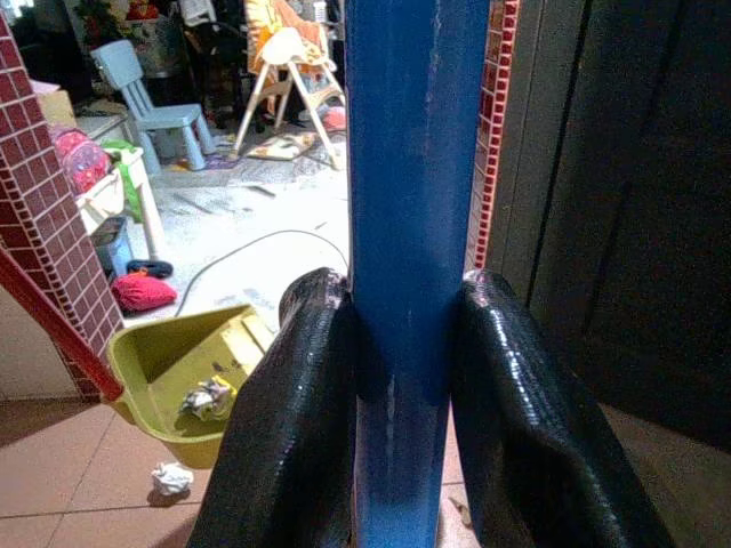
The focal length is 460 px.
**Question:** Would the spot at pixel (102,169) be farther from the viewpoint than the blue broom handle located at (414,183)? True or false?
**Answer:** True.

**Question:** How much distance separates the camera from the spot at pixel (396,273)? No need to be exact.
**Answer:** Approx. 8 cm.

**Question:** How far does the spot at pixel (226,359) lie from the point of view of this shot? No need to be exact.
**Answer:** Approx. 81 cm.

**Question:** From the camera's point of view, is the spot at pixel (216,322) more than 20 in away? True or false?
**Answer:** True.

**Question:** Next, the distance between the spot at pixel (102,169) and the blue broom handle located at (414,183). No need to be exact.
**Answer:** Approx. 144 cm.

